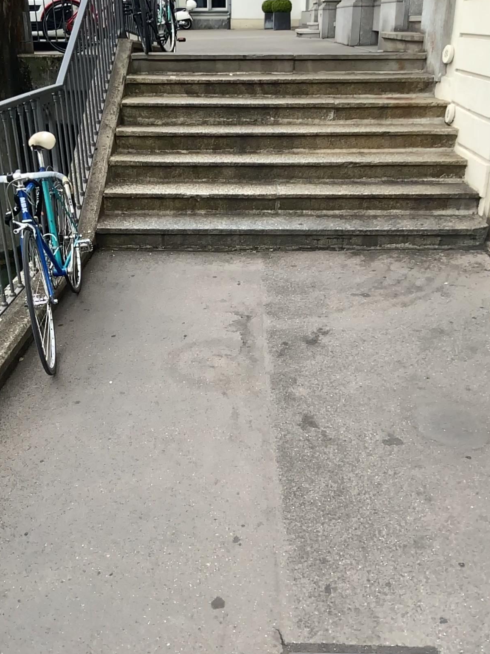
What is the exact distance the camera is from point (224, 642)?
5.87ft

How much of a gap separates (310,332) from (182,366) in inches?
29.3

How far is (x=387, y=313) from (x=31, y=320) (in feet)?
6.28

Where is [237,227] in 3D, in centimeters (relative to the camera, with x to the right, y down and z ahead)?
(-6, -73, 479)

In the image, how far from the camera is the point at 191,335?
3.47 m

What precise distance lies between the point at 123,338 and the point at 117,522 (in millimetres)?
1388

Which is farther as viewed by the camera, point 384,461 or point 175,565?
point 384,461

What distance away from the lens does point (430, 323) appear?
11.7 ft

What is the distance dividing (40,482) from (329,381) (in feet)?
4.40

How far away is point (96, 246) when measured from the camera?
4.77 meters

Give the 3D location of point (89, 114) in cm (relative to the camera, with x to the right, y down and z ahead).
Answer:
(-111, -152, 460)

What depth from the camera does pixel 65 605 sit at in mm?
1890

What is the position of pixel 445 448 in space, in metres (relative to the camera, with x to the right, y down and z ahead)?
(0.78, 0.47, 2.56)

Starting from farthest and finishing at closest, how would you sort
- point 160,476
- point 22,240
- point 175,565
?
point 22,240 → point 160,476 → point 175,565

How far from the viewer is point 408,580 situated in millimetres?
1983

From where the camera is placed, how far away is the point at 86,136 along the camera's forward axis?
14.9 feet

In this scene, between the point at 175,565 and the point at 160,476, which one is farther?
the point at 160,476

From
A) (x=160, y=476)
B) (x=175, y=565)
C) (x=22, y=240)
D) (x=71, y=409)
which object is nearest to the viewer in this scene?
(x=175, y=565)

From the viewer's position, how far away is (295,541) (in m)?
2.13

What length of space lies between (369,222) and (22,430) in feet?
10.3

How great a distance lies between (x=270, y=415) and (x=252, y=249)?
6.87ft

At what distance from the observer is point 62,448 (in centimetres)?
254
